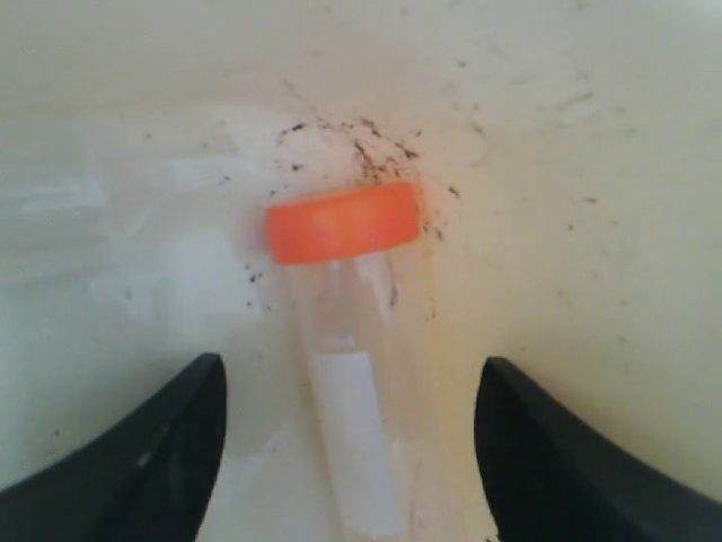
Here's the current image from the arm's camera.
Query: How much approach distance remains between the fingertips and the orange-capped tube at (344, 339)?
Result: 2.0 cm.
